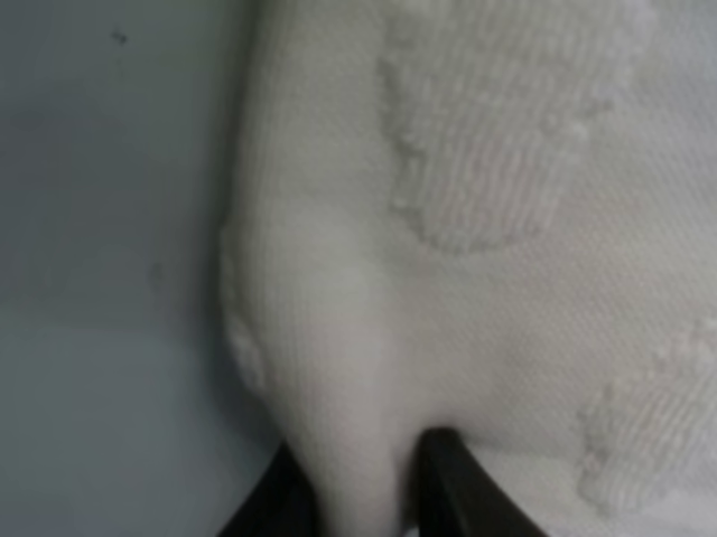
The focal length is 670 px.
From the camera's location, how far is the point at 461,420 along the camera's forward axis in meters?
0.10

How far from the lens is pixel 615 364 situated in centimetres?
10.0

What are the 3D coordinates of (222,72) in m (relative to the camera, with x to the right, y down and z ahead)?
(-0.018, -0.027, 0.091)

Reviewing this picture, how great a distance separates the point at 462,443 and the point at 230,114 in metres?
0.06

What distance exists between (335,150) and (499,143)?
0.02m

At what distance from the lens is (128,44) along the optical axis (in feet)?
0.29

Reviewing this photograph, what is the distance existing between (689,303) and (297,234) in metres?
0.06

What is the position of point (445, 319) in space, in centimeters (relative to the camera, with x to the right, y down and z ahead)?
(1.3, 0.7, 9.8)

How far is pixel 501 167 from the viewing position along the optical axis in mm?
89

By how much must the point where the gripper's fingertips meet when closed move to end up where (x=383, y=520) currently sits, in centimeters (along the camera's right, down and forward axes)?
(-0.1, 0.5, -2.1)

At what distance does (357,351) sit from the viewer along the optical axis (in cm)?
9.4

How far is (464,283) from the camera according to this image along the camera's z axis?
0.315ft

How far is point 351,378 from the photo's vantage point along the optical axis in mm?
93

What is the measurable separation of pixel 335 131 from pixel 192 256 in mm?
31

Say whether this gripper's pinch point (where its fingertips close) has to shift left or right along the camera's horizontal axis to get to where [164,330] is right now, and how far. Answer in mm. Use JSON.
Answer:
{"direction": "left", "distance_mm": 35}

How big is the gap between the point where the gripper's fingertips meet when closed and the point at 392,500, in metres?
0.02

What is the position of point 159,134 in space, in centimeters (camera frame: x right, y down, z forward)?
(-2.7, -1.9, 9.4)

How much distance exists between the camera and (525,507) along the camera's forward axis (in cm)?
10.8

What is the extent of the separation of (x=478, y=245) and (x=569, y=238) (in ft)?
0.04

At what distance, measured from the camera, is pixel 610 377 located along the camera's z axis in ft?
0.33
